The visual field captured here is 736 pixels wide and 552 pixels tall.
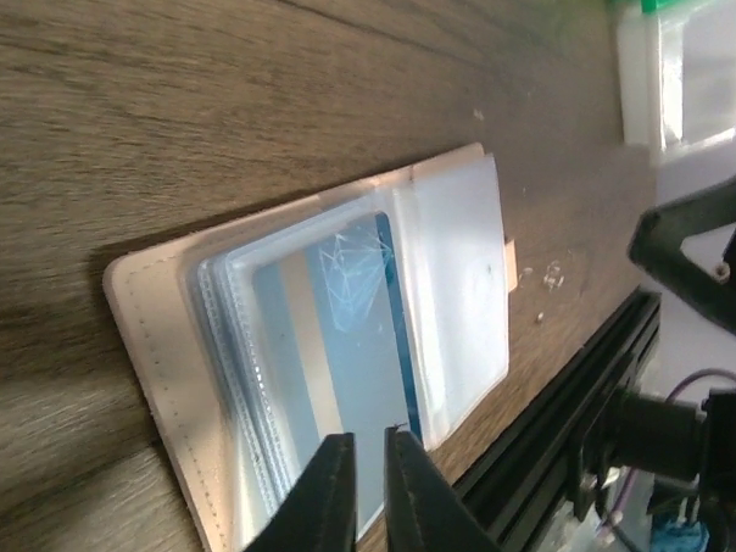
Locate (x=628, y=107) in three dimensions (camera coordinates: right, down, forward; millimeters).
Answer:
(215, -139, 395)

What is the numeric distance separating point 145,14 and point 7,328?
0.06m

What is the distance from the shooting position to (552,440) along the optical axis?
30.9 centimetres

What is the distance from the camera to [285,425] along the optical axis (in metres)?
0.12

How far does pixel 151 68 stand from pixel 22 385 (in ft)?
0.21

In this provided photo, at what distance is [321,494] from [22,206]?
67 millimetres

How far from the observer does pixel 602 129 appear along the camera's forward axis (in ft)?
1.19

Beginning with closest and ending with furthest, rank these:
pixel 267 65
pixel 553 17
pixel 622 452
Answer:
pixel 267 65, pixel 553 17, pixel 622 452

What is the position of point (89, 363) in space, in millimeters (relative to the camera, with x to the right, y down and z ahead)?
(-52, 16, 88)

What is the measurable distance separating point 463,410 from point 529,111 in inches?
6.19

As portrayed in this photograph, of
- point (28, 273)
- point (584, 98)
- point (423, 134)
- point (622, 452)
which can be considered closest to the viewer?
point (28, 273)

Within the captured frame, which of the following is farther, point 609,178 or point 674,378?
point 674,378

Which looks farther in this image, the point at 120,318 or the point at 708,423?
the point at 708,423

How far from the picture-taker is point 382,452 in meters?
0.15

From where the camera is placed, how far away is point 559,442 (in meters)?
0.32

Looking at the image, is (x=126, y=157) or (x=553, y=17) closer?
(x=126, y=157)

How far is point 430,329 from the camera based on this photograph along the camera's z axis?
0.537 feet

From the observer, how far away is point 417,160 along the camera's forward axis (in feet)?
0.56

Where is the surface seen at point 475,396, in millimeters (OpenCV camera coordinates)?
(45, 51, 199)

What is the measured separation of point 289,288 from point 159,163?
0.04 m

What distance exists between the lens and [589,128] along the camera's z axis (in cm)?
33.7

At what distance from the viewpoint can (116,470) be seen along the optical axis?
3.66 inches

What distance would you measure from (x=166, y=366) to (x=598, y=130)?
1.184 feet
